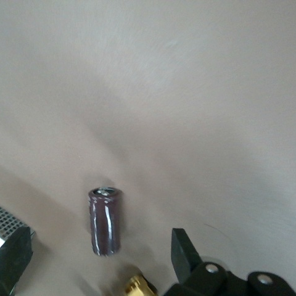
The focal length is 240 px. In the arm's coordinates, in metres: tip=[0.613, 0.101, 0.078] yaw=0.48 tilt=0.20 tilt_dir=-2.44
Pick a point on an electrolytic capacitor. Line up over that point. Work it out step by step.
Electrolytic capacitor: at (103, 221)
Where the gripper would land: (119, 204)
Offset right in the image ≈ -0.014 m
Offset up in the image ≈ -0.014 m
Image right, in the arm's axes = (cos(yaw), sin(yaw)) = (cos(0.48), sin(0.48)) = (0.887, 0.462)
Image up, in the arm's axes = (-sin(yaw), cos(yaw)) = (-0.462, 0.887)
Move = offset right × image right + offset up × image up = -0.014 × (0.887, 0.462) + (-0.014) × (-0.462, 0.887) = (-0.006, -0.019) m
Goal = tip + move = (0.613, 0.101) + (-0.006, -0.019) = (0.607, 0.082) m
Distance to move = √((-0.006)² + (-0.019)²) = 0.01992 m
Lined up before the move (within 0.02 m)? 0.01992 < 0.02, so yes
